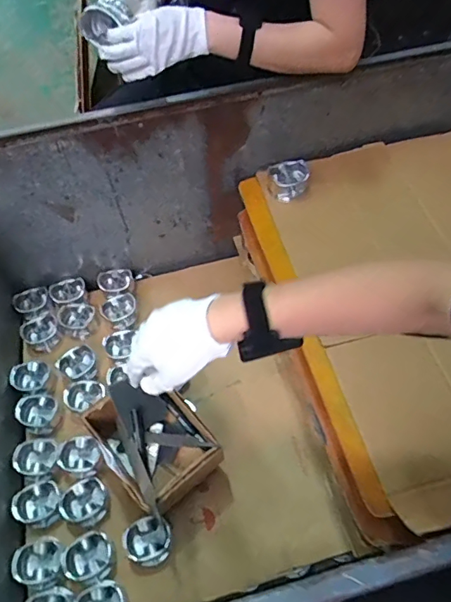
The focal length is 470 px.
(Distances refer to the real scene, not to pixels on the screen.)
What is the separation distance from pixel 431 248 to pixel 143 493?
2.209 ft

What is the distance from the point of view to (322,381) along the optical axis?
68.2 cm

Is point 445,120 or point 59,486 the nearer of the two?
point 59,486

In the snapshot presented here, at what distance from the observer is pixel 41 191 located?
0.85 metres

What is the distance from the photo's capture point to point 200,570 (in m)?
0.78

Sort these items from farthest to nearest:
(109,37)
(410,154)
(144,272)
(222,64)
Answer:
(144,272) > (410,154) > (222,64) > (109,37)

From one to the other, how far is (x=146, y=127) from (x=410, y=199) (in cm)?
49.6

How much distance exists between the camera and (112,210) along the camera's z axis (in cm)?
92.7

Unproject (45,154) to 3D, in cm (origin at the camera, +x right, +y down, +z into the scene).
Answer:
(-30.3, -24.6, 79.7)

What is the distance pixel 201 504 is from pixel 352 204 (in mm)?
611

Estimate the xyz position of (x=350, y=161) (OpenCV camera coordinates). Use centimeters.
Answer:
(23.5, -26.1, 88.6)

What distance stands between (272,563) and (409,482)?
0.30 m

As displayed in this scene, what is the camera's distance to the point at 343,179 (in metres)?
0.89

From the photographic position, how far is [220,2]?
0.79m

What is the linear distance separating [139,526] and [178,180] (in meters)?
0.62

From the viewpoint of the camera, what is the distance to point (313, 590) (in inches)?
15.94

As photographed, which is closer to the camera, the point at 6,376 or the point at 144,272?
the point at 6,376

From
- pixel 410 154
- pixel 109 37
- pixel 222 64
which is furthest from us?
pixel 410 154

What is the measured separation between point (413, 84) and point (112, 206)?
60.5 cm

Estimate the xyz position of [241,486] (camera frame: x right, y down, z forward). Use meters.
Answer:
(0.028, 0.324, 0.824)

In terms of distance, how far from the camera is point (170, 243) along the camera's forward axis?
103.2 centimetres

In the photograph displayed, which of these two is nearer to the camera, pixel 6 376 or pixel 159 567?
pixel 159 567

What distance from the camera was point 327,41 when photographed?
0.74 m
